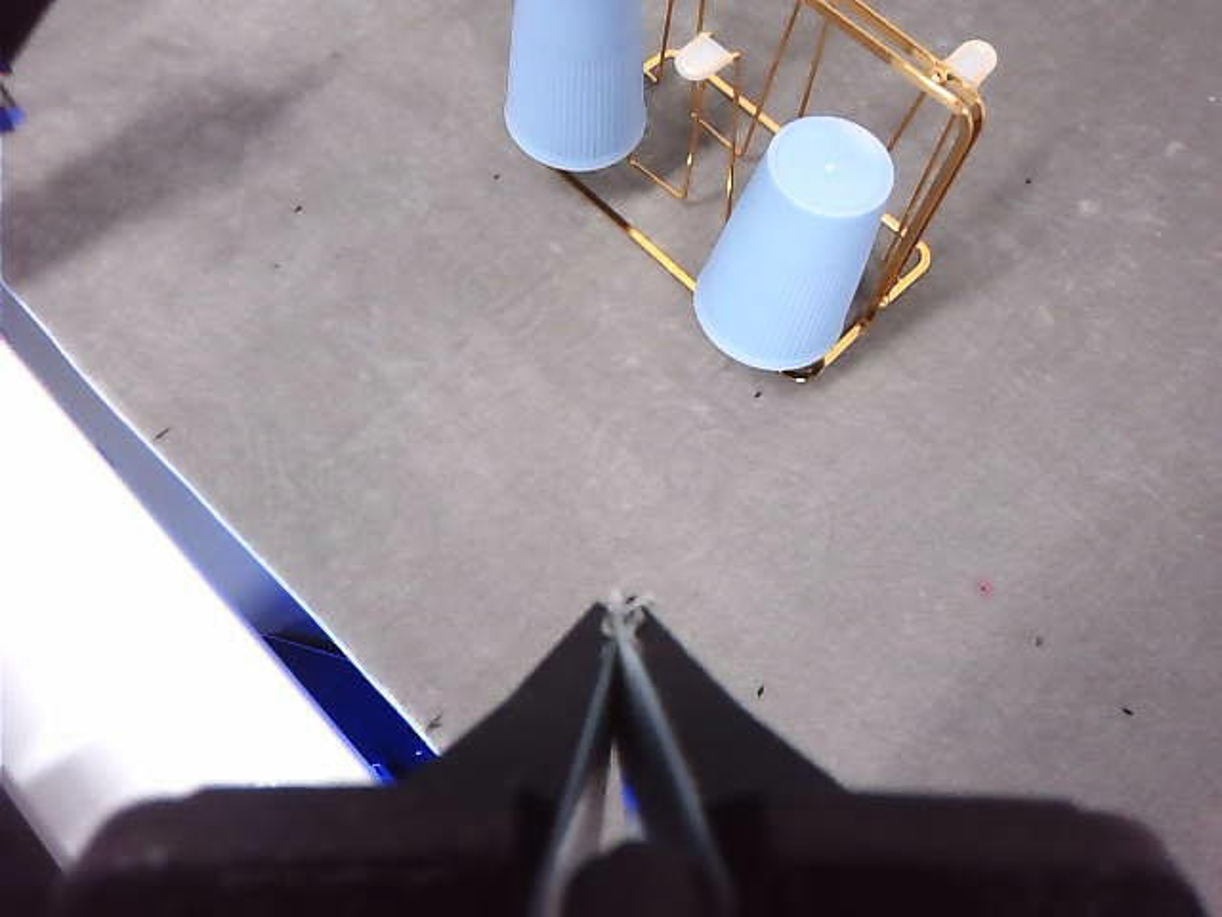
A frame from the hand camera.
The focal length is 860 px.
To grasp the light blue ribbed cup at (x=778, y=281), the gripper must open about 0.067 m.
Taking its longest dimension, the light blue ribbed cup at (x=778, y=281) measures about 0.125 m.
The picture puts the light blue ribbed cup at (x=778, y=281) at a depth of 0.397 m.
